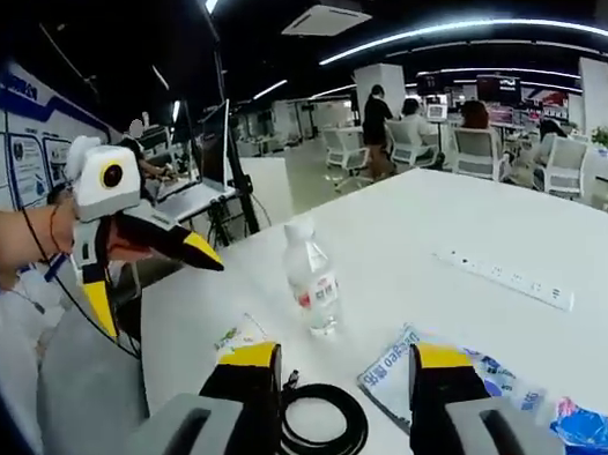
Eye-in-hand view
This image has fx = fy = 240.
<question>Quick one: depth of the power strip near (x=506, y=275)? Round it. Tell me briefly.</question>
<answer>That's 0.31 meters.</answer>
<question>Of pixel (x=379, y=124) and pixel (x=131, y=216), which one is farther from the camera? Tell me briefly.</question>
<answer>Pixel (x=379, y=124) is farther.</answer>
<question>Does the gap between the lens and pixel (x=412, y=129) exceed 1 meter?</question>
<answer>yes</answer>
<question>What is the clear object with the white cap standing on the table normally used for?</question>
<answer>Holding a drink</answer>
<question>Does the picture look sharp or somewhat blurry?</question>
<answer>Somewhat blurry</answer>
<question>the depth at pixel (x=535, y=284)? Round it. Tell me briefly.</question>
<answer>I'd estimate 0.27 meters.</answer>
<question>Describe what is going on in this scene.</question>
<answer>A white table in an office holds a clear plastic bottle, a coiled black cable, a white power strip and some plastic packaging. A person's arm on the left has a gripper with yellow-tipped jaws, and another pair of yellow-tipped jaws is at the bottom edge. In the background, several people are near desks and white chairs.</answer>
